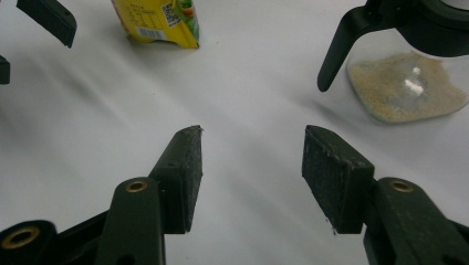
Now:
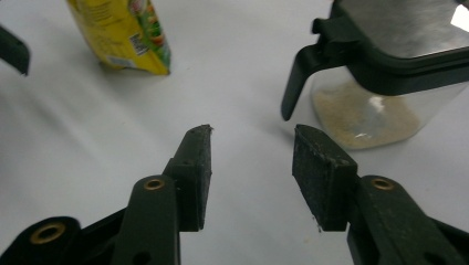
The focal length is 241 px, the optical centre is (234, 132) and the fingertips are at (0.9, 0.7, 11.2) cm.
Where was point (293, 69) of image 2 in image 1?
[337, 33]
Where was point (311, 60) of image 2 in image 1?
[360, 21]
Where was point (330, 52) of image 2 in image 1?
[384, 9]
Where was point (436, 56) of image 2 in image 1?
out of view
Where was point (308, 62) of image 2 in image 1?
[356, 24]
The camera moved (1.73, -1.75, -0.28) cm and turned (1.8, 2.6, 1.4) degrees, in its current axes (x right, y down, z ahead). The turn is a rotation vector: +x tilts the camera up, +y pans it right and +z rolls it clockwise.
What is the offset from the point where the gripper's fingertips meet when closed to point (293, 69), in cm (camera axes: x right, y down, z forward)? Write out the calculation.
In image 1: (337, 33)
Lens distortion: small
Corrected for the turn = (337, 33) rotated by (-1.8, -2.6, -1.4) degrees = (321, 41)
Shift in x = 321 − 293 = 28 px
Pixels from centre = 321 − 234 = 87 px
Depth = (focal length × move right − pixels from centre × move ahead) ÷ shift = (241 × 1.73 − 87 × (-0.28)) ÷ 28 = (416.93 − (-24.36)) ÷ 28 = 441.29 ÷ 28 = 15.8 cm
Right of the camera = (x − centre x) × depth ÷ focal length = (293 − 234) × 15.8 ÷ 241 = 3.9 cm
Down from the camera = (y − centre y) × depth ÷ focal length = (69 − 132) × 15.8 ÷ 241 = -4.1 cm
From the fingertips = (right, down, depth) − fingertips = (3.9, -4.1, 15.8) − (0.9, 0.7, 11.2) = (3.0, -4.8, 4.6) cm
Is that point where the fingertips would close? no
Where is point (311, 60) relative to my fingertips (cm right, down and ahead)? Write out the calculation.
In image 1: (360, 21)
Lens distortion: small
Corrected for the turn = (360, 21) rotated by (-1.8, -2.6, -1.4) degrees = (342, 30)
Shift in x = 342 − 311 = 31 px
Pixels from centre = 342 − 234 = 108 px
Depth = (focal length × move right − pixels from centre × move ahead) ÷ shift = (241 × 1.73 − 108 × (-0.28)) ÷ 31 = (416.93 − (-30.24)) ÷ 31 = 447.17 ÷ 31 = 14.4 cm
Right of the camera = (x − centre x) × depth ÷ focal length = (311 − 234) × 14.4 ÷ 241 = 4.6 cm
Down from the camera = (y − centre y) × depth ÷ focal length = (60 − 132) × 14.4 ÷ 241 = -4.3 cm
From the fingertips = (right, down, depth) − fingertips = (4.6, -4.3, 14.4) − (0.9, 0.7, 11.2) = (3.7, -5.0, 3.2) cm
Is that point where the fingertips would close? no
